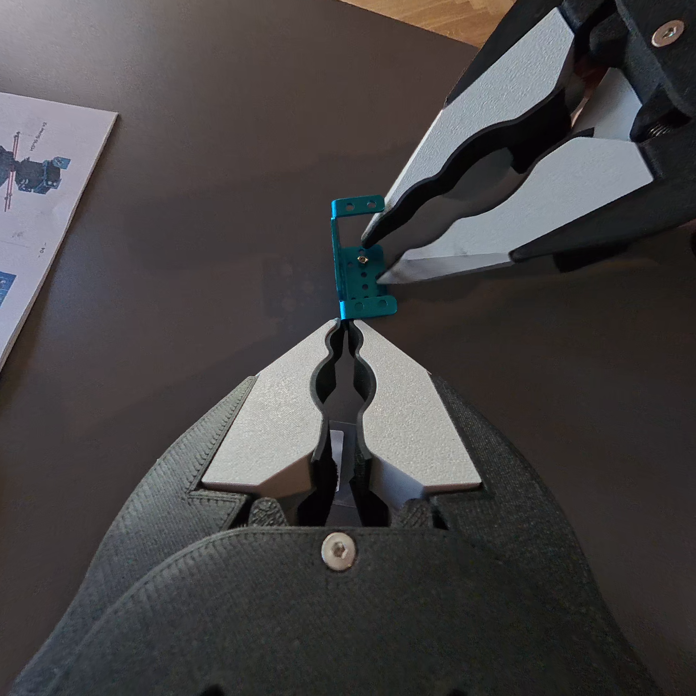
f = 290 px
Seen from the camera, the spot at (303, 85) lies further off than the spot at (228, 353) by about 3 centimetres.
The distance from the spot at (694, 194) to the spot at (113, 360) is 25 centimetres.
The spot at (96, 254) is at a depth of 18 centimetres.
